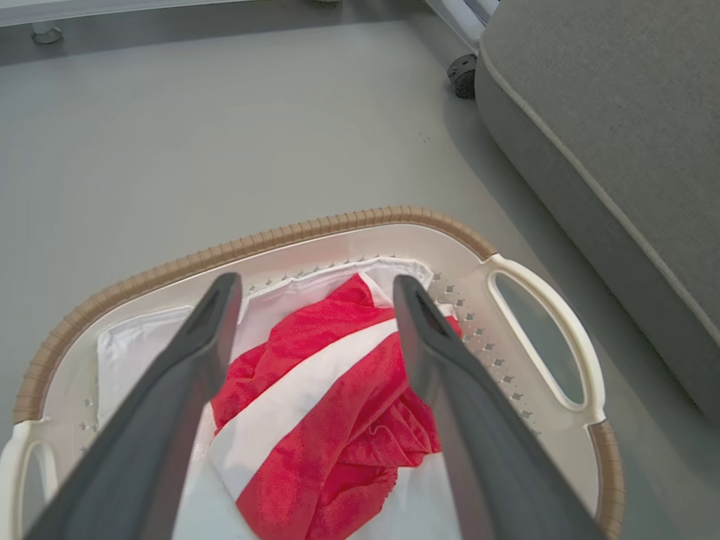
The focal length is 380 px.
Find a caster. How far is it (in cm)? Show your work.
Pixel: (463, 66)
Edges: (459, 97), (462, 56)
Apparent span = √((462 − 459)² + (97 − 56)²) = 41 px
Actual span ≈ 5.7 cm
Depth = focal length × actual span ÷ apparent span = 380 × 5.7 ÷ 41 = 52.8 cm
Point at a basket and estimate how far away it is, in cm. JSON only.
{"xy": [404, 232], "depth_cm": 26.9}
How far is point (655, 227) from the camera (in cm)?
32.0
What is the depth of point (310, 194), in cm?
43.9
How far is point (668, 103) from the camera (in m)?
0.283
